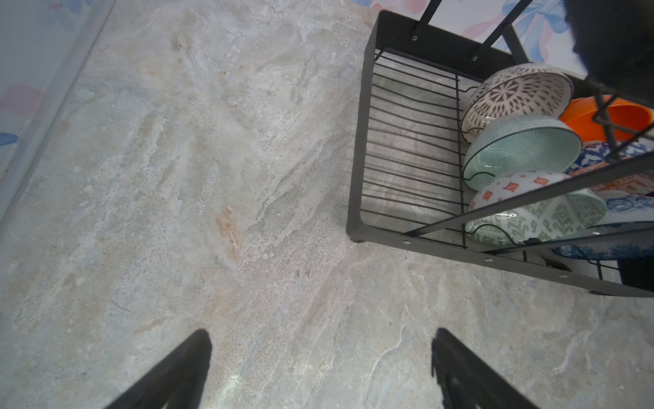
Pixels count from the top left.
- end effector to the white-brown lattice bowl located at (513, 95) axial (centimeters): 25.4
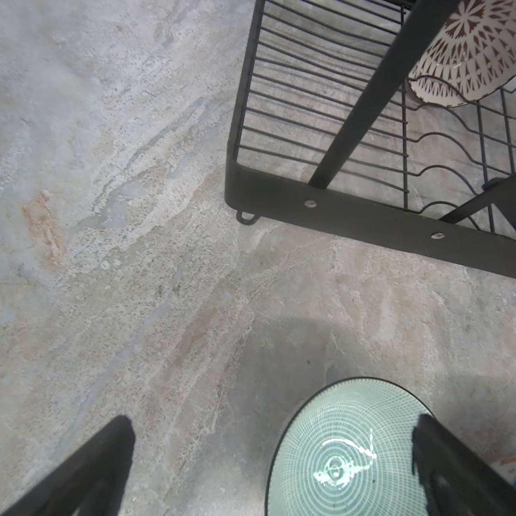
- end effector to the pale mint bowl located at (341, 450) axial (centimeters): 6.3
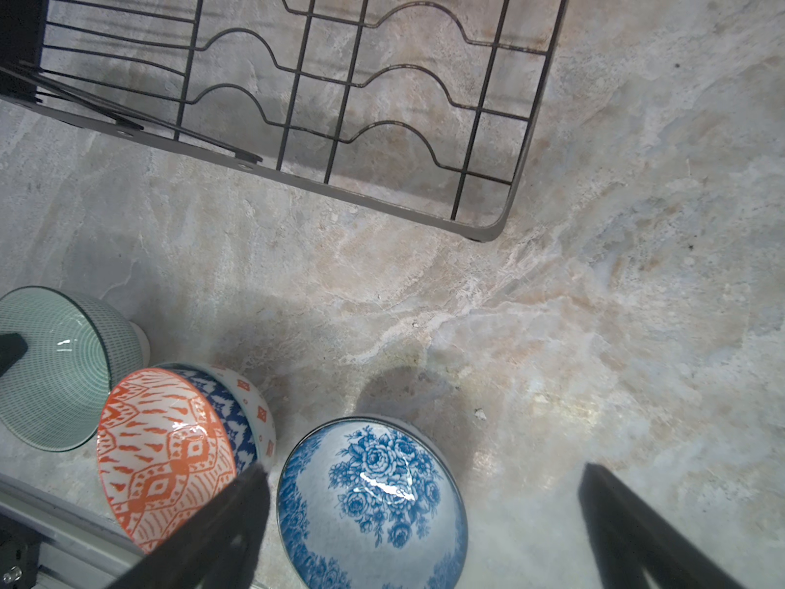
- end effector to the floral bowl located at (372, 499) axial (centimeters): 9.0
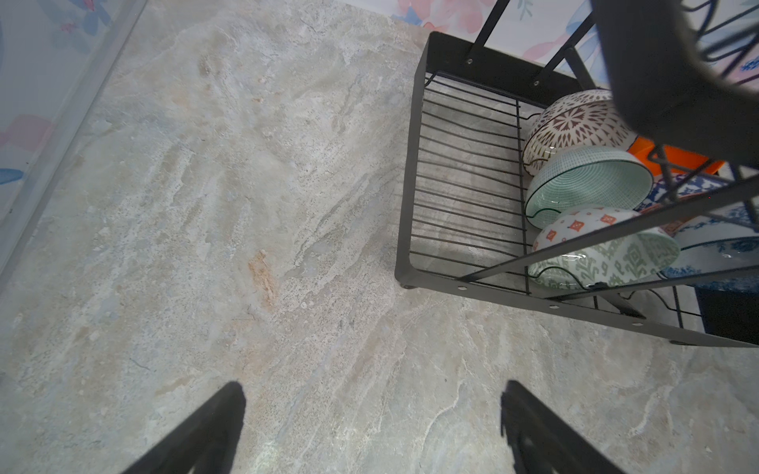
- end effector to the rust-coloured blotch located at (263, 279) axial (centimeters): 16.2
